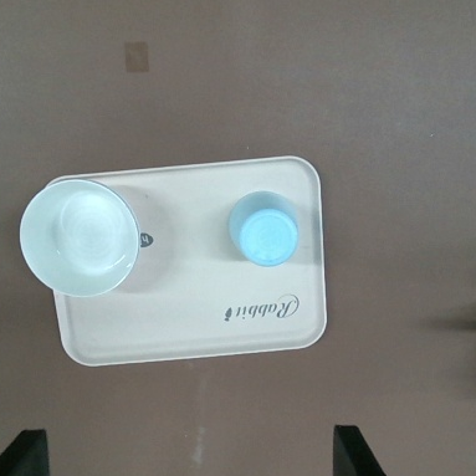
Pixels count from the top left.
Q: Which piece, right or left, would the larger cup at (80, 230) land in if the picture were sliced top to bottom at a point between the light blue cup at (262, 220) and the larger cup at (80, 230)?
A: left
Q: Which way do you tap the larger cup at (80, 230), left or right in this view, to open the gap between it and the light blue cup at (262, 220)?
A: left
